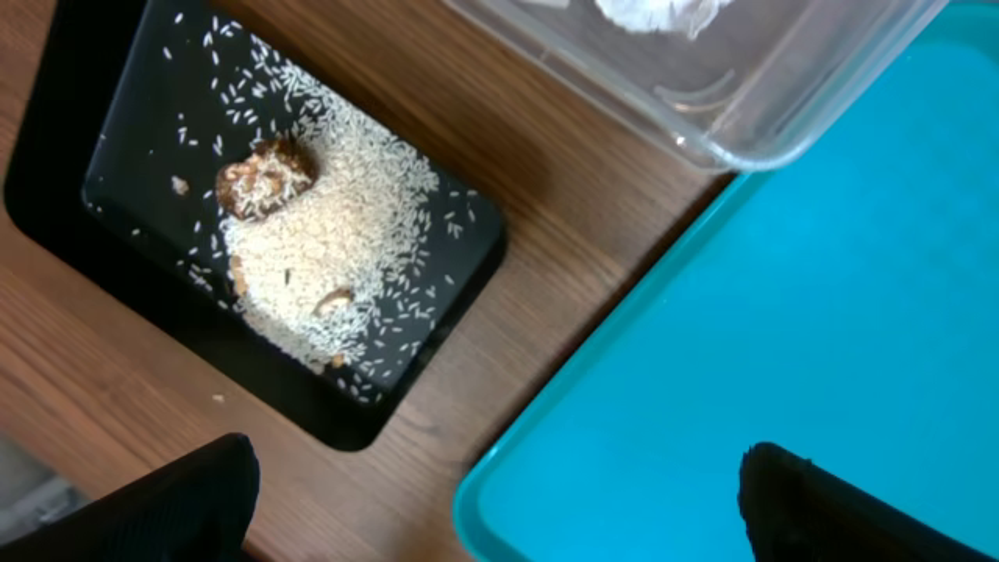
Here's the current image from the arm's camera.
Along the camera's viewing axis, the black tray is 33.1 centimeters out.
A gripper closing on the small brown food scrap @ (261, 181) needs an opening of about 3.2 centimeters.
